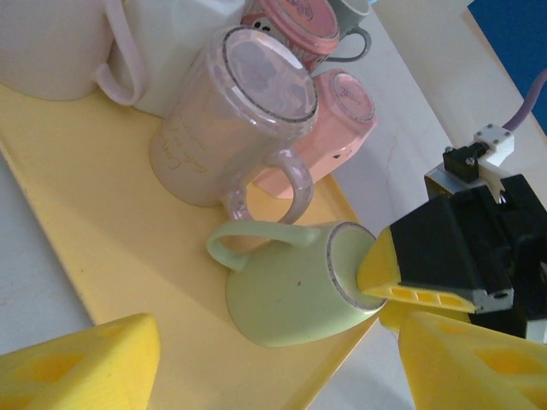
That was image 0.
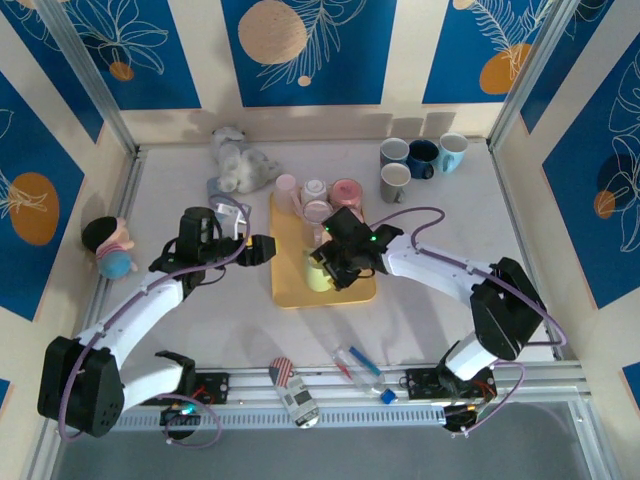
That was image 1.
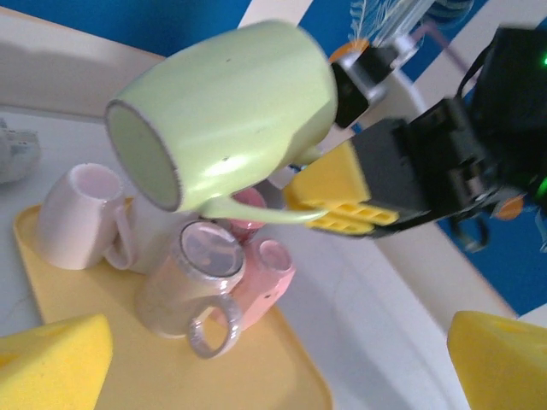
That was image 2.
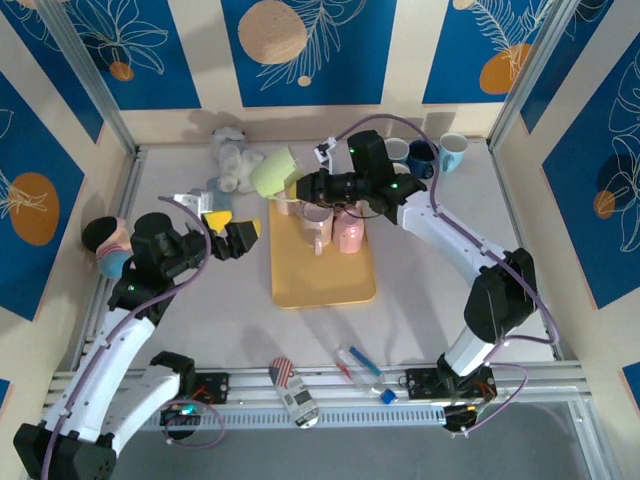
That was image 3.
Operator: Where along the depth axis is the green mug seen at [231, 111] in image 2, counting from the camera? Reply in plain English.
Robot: That's 14.9 cm.
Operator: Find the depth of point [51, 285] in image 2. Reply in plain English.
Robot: Approximately 34.4 cm.
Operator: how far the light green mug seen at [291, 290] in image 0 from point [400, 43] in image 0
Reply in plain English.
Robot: 69.9 cm
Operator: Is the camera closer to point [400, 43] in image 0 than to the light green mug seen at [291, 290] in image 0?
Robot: no
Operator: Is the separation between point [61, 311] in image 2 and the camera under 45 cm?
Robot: yes
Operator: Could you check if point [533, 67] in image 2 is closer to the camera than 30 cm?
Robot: yes
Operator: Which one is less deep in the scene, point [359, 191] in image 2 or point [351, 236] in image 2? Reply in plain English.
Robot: It's point [359, 191] in image 2.
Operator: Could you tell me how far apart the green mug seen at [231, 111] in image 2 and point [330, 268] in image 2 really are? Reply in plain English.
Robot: I get 54.1 cm.
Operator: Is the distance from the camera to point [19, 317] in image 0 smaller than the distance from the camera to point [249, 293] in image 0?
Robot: yes
